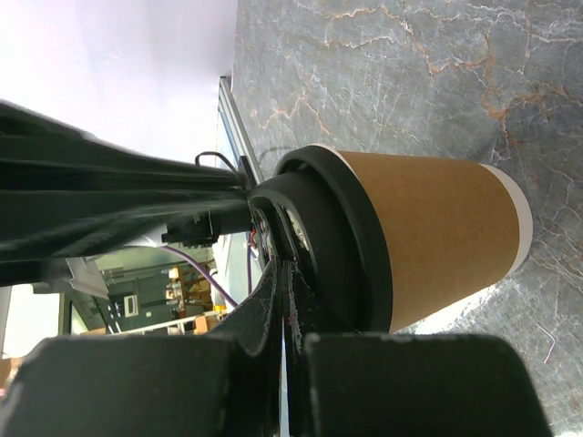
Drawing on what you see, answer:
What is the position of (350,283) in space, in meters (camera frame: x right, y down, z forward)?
(0.019, 0.020, 0.112)

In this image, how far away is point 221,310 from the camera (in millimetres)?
4143

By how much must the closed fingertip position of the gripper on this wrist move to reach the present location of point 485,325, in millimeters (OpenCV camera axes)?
(106, 36, 39)

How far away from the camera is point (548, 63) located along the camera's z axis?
142 millimetres

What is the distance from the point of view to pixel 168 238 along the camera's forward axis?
18.75 inches

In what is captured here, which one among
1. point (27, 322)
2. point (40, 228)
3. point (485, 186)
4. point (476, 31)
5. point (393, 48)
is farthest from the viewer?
point (27, 322)

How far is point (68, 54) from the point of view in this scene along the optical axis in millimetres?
598

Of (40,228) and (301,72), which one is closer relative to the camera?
(40,228)

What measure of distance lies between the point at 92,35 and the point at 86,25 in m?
0.017

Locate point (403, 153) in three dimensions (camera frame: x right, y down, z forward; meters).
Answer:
(0.074, -0.043, 0.232)

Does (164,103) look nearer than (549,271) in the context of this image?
No

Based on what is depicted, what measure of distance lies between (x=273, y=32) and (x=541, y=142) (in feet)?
1.151

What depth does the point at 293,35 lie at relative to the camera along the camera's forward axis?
366 mm

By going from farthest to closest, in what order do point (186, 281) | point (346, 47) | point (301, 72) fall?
point (186, 281), point (301, 72), point (346, 47)

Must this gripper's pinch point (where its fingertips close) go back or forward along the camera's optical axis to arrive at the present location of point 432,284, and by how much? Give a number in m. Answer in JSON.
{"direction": "back", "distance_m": 0.025}

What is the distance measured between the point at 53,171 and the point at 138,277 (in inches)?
185.00

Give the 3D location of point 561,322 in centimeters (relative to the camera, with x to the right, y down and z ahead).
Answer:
(11.6, 4.4, 15.1)

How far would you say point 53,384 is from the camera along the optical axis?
0.031 metres

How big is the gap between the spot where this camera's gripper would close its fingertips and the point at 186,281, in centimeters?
486.2

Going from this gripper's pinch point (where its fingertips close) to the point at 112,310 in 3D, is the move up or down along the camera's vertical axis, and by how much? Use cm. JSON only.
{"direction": "down", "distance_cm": 102.6}

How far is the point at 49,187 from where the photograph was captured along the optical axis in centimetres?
11.5

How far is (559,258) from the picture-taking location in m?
0.148

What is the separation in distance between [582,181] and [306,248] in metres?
0.112

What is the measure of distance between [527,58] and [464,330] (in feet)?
0.466

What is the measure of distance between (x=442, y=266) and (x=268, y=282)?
0.201 ft

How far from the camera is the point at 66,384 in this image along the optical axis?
0.102 feet

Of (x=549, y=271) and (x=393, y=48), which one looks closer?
(x=549, y=271)
